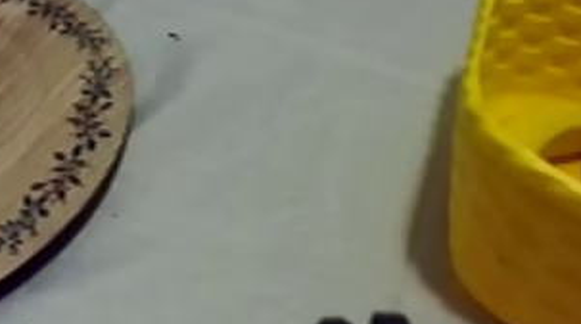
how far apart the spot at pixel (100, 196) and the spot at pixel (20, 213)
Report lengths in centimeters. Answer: My estimate is 4.3 centimeters.
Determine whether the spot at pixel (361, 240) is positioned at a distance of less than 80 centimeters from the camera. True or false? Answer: true
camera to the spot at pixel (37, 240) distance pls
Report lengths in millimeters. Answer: 316 millimeters, roughly.
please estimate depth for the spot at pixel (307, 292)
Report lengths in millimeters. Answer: 331 millimeters, roughly.
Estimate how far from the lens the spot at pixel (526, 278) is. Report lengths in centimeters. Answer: 29.4 centimeters, roughly.
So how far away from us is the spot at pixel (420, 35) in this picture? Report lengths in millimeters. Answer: The camera is 494 millimeters from the spot at pixel (420, 35).
